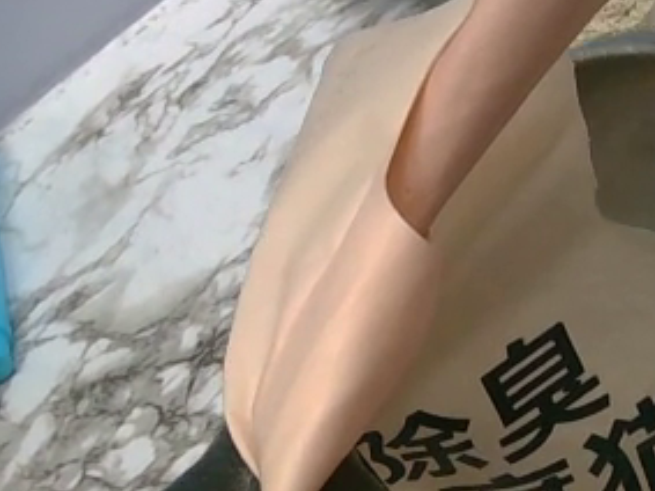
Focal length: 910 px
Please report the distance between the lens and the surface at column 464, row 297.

about 14.1 centimetres

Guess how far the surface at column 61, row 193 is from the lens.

about 60.6 centimetres

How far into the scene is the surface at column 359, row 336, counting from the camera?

about 10.2 centimetres

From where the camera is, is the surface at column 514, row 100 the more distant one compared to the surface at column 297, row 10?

no

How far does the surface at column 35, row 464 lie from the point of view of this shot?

about 46.9 centimetres

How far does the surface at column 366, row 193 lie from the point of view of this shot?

about 11.0 centimetres

